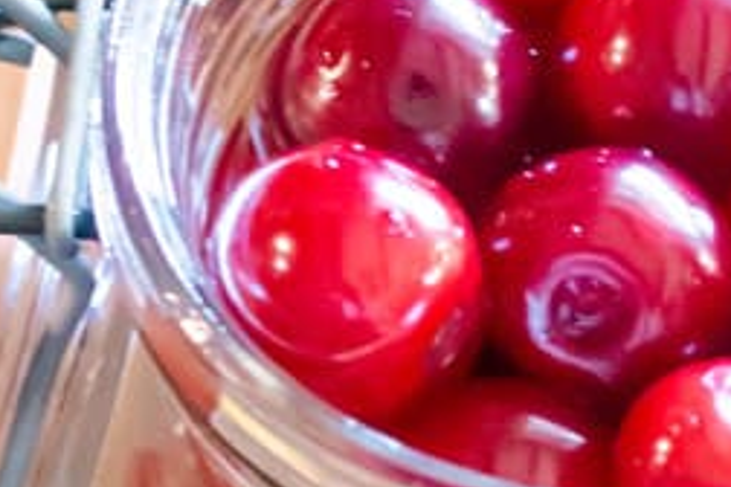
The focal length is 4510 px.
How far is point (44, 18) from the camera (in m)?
0.39
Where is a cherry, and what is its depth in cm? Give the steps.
Position in the image: (352, 276)
Endpoints: (253, 172), (448, 375)
Apparent span = sqrt((448 - 253)^2 + (375 - 172)^2) = 281 px
Physical span: about 2.2 cm
Depth = focal length * physical span / apparent span = 4510 * 2.2 / 281 = 35.3 cm
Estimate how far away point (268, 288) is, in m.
0.36
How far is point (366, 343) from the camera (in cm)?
35.8
